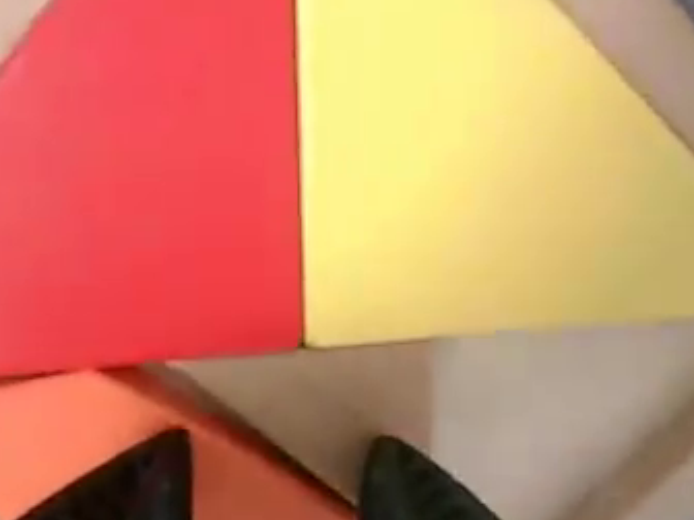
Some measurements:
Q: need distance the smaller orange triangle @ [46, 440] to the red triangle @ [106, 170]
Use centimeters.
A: Approx. 3.9 cm
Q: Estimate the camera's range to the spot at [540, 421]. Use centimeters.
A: Approx. 13.4 cm
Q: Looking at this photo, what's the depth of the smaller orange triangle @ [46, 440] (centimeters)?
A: Approx. 12.1 cm
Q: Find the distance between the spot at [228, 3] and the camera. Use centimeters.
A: Approx. 10.5 cm
